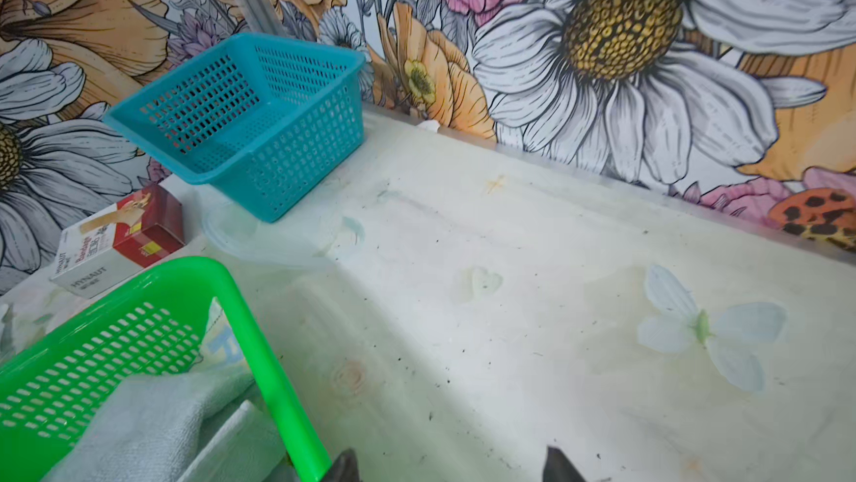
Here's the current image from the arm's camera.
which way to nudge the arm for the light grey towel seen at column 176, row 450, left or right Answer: left
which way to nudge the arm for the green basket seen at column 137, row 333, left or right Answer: left
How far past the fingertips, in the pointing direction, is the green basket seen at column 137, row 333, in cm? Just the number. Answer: 18.3
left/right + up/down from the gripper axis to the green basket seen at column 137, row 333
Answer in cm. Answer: 27.6 left, then 8.4 down
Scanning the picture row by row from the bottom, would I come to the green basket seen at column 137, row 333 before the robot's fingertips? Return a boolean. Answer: False
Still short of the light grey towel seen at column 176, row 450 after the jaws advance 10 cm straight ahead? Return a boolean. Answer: False
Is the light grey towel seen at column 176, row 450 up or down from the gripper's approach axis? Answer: down
